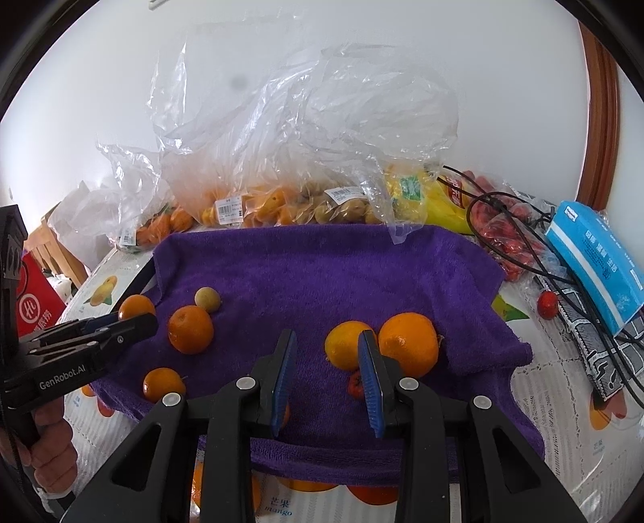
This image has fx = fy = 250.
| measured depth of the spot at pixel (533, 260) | 18.7 cm |
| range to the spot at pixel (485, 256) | 20.5 cm |
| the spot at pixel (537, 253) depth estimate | 18.9 cm |
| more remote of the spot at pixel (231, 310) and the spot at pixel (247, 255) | the spot at pixel (247, 255) |
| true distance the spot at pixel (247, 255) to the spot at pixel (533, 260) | 31.2 cm |
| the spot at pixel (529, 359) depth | 10.1 cm |
